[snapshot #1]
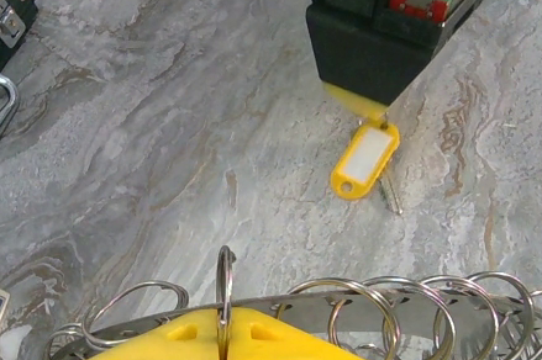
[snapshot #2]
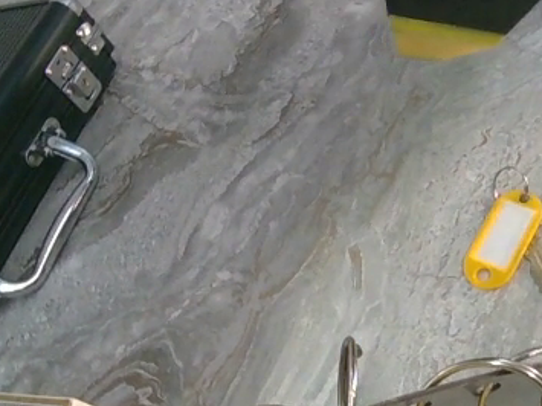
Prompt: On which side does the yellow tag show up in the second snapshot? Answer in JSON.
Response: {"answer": "right"}

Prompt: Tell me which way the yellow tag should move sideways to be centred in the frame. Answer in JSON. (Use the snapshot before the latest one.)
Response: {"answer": "left"}

